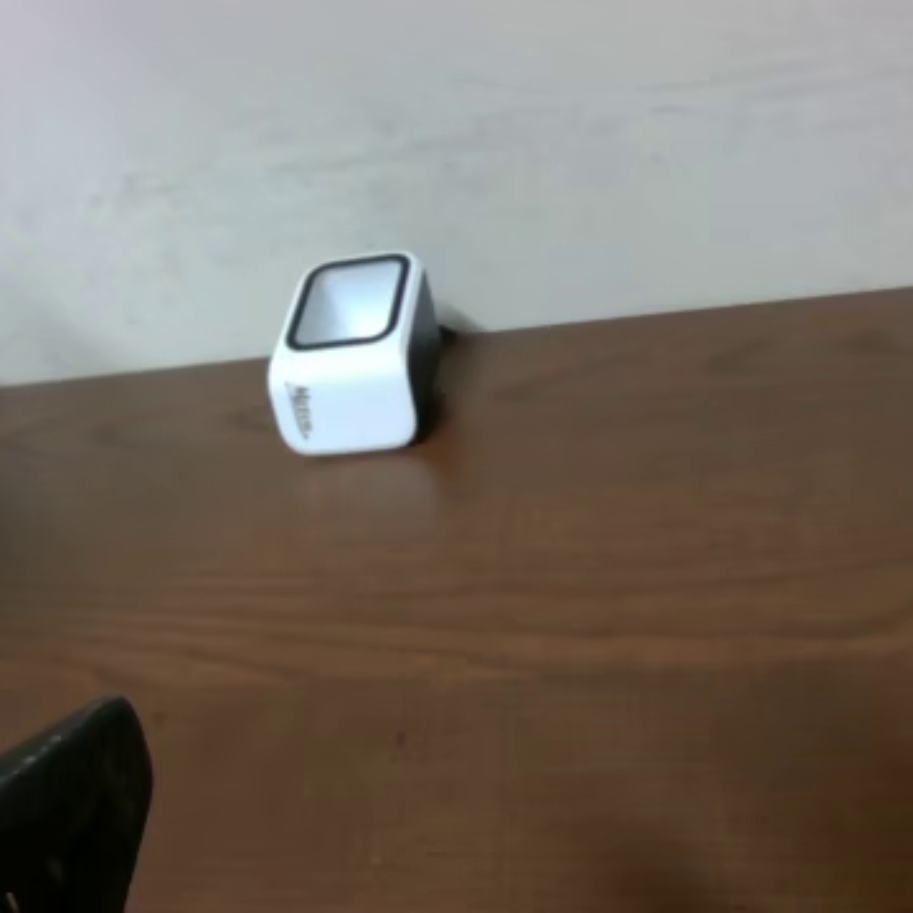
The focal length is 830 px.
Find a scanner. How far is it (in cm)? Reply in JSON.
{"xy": [353, 356], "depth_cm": 46.1}
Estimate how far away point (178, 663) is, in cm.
36.7
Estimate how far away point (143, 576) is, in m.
0.427
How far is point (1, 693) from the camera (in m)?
0.368
